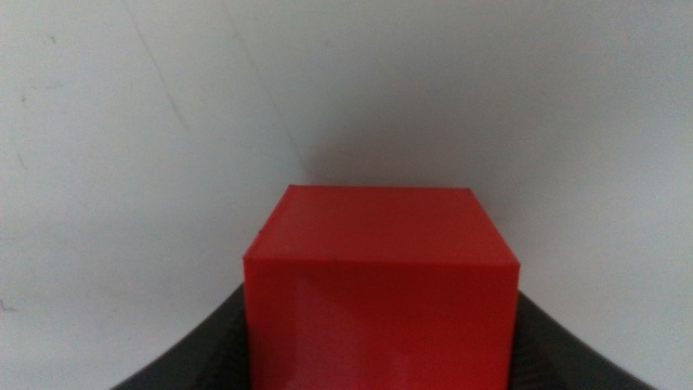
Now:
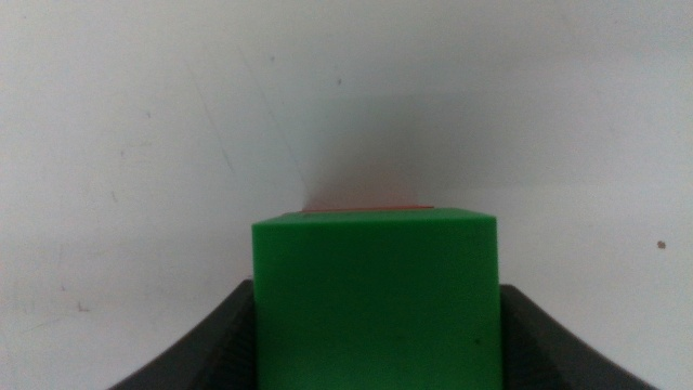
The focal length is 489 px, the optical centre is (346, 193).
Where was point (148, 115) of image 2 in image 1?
[52, 39]
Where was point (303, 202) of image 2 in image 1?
[295, 175]
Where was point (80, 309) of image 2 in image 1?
[5, 307]
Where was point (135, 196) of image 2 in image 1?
[51, 162]
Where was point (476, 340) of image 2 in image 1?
moved
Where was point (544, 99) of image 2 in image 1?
[689, 14]
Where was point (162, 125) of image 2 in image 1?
[75, 55]
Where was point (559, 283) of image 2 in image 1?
[665, 296]
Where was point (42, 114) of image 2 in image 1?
out of view
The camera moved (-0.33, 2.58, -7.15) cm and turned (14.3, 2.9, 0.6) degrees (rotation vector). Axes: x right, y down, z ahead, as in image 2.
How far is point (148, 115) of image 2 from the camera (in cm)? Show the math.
In image 1: (52, 39)
Lens distortion: small
With the camera's turn undone = (52, 39) rotated by (-14.3, -2.9, -0.6) degrees = (31, 166)
Disparity in x = 31 - 148 = -117 px
Pixels from centre = 31 - 346 = -315 px
Depth = (focal length × move right - pixels from centre × move ahead) / disparity = (489 × (-0.33) - (-315) × (-7.15)) / (-117) = (-161.37 - 2252.25) / (-117) = -2413.62 / (-117) = 20.6 cm
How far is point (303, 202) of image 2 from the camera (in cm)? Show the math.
In image 1: (295, 175)
Lens distortion: small
With the camera's turn undone = (295, 175) rotated by (-14.3, -2.9, -0.6) degrees = (269, 300)
Disparity in y = 300 - 202 = 98 px
Pixels from centre = 300 - 193 = 107 px
Depth = (focal length × move down - pixels from centre × move ahead) / disparity = (489 × 2.58 - 107 × (-7.15)) / 98 = (1261.62 - (-765.05)) / 98 = 2026.67 / 98 = 20.7 cm
